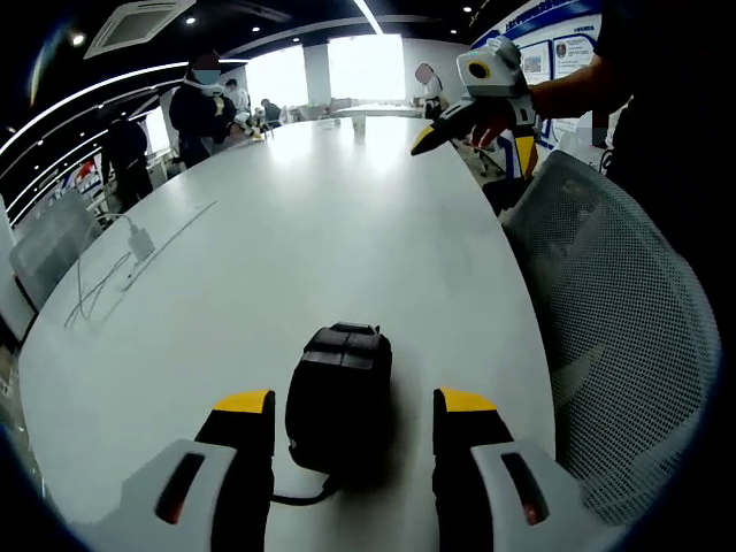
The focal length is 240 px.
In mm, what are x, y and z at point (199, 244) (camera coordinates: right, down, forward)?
(-276, -56, 342)

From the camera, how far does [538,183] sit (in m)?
0.266

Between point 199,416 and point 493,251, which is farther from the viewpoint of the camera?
point 493,251

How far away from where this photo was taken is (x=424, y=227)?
13.42 inches

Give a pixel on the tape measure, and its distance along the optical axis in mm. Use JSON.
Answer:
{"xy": [338, 390], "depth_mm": 92}

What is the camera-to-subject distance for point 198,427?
0.460 feet

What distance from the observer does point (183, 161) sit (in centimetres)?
107.1

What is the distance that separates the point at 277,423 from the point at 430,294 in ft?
0.618

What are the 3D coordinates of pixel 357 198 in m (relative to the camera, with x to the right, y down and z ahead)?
(-0.010, -0.142, 0.420)

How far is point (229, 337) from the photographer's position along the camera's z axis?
0.211 metres

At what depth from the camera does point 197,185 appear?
61.7 cm

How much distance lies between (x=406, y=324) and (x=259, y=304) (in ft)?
0.504

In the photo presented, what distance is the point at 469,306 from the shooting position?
232 millimetres

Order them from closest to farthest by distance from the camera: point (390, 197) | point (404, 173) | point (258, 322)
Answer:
point (258, 322) → point (390, 197) → point (404, 173)

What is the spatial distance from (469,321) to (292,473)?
0.668 ft

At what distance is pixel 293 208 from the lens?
1.324ft

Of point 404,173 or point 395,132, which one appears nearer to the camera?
point 404,173

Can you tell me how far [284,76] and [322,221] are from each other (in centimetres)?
632.9
